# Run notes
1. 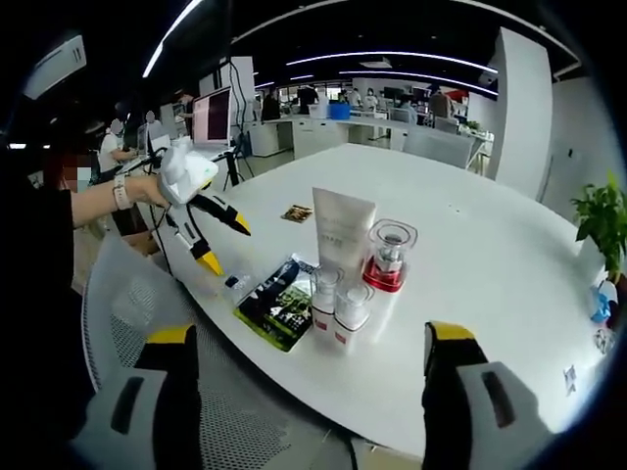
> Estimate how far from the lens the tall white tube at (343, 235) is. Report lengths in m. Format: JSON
{"answer_m": 0.18}
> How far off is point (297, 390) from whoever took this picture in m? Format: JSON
{"answer_m": 0.19}
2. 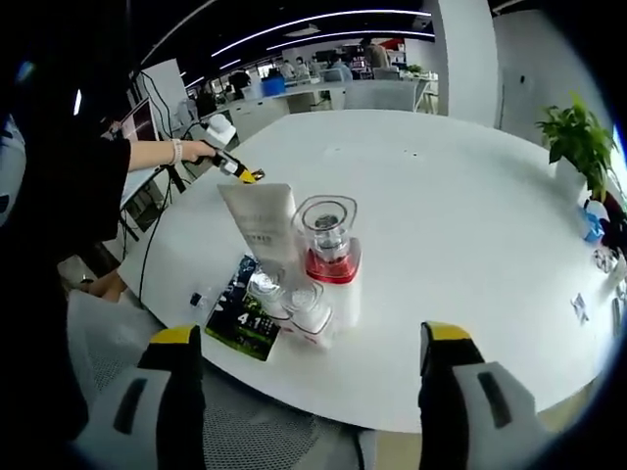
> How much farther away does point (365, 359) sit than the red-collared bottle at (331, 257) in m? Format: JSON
{"answer_m": 0.06}
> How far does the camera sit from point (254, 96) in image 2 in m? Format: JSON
{"answer_m": 2.39}
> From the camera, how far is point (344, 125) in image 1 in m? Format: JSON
{"answer_m": 2.64}
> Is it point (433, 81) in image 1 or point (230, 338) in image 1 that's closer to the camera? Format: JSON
{"answer": "point (230, 338) in image 1"}
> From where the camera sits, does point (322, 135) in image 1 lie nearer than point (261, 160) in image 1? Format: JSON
{"answer": true}
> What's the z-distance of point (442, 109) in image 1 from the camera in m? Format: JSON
{"answer_m": 2.65}
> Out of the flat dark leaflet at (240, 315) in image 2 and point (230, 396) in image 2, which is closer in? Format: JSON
{"answer": "point (230, 396) in image 2"}
